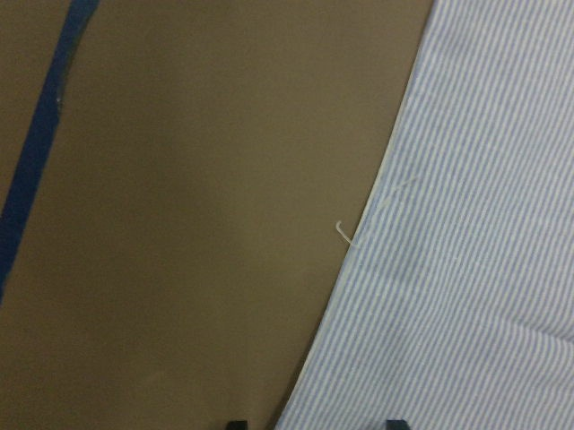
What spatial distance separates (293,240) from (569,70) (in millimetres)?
128

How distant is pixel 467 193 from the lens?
0.162 m

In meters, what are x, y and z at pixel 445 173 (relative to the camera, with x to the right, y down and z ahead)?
(0.061, -0.017, 0.162)

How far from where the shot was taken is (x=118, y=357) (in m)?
0.159

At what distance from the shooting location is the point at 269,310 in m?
0.161

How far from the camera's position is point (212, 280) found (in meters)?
0.160

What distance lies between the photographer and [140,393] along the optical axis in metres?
0.159

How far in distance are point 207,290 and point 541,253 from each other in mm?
130

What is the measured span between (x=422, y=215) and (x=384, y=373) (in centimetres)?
6.3

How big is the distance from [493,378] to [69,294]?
166 mm

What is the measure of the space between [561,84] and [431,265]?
3.48 inches

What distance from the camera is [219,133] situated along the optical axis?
0.161 meters

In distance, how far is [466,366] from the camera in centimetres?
16.1

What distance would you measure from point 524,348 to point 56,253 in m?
0.183

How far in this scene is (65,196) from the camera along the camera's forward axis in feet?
0.521

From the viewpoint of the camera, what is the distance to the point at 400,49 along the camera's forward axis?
163 mm

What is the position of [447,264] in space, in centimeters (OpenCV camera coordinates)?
(6.2, 1.8, 16.2)

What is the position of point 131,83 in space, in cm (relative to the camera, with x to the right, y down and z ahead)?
(-6.0, -5.1, 16.0)
